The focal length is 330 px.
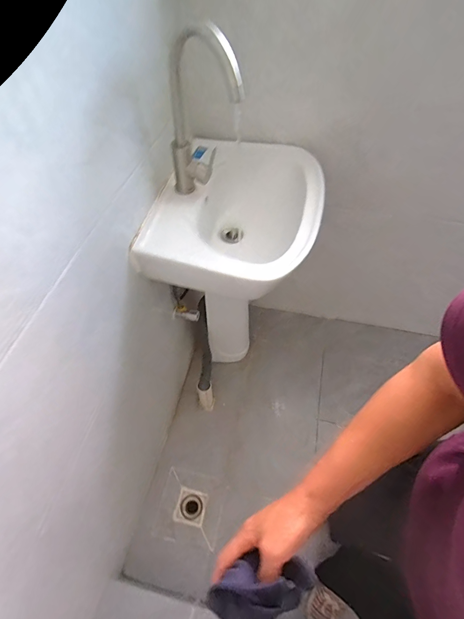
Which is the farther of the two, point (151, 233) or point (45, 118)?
point (151, 233)

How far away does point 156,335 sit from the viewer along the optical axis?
4.200 feet

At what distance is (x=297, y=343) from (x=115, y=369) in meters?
0.986

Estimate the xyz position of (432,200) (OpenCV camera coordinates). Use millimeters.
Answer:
(622, -338, 1032)

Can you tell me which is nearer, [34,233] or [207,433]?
[34,233]

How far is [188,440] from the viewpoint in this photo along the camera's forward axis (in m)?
1.252

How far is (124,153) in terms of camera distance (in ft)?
2.227

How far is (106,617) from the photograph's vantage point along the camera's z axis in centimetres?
86.1

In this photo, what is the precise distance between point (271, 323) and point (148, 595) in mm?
1039

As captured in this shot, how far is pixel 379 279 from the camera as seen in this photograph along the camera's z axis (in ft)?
4.533

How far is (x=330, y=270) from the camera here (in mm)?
1373

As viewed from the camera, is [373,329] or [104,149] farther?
[373,329]

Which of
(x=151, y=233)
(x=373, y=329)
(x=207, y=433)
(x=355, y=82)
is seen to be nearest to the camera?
(x=151, y=233)

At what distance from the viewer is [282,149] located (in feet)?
3.180

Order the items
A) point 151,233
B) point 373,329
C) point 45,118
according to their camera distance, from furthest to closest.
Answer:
1. point 373,329
2. point 151,233
3. point 45,118

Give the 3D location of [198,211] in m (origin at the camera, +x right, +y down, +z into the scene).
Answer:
(-0.082, -0.236, 0.808)

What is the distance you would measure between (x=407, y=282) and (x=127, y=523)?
1329mm

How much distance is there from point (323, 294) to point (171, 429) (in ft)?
2.774

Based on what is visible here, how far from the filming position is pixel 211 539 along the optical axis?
1.086 metres

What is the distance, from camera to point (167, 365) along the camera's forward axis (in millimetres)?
1302

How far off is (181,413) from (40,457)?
2.539 ft

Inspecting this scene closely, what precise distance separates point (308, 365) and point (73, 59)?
131.2cm

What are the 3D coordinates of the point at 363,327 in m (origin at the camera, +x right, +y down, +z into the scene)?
(0.613, 0.082, 1.553)
